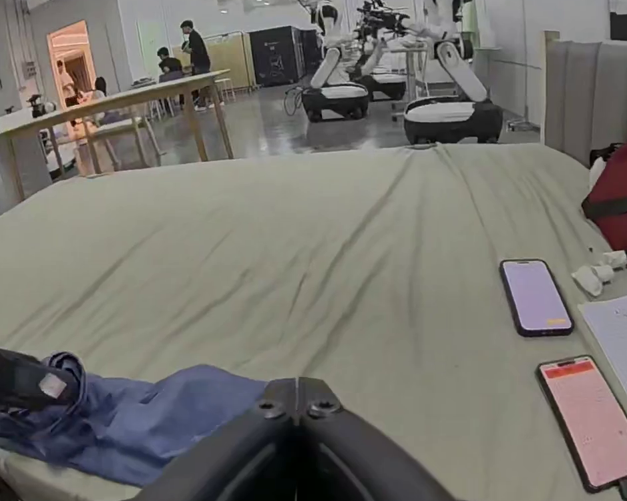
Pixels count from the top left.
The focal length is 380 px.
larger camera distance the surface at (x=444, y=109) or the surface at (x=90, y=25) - the surface at (x=90, y=25)
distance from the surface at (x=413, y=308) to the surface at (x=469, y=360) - 11.4 centimetres
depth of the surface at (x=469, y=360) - 40.8 centimetres
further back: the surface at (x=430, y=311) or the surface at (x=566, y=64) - the surface at (x=566, y=64)
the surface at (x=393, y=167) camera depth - 101.6 centimetres
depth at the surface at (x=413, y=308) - 50.0 centimetres
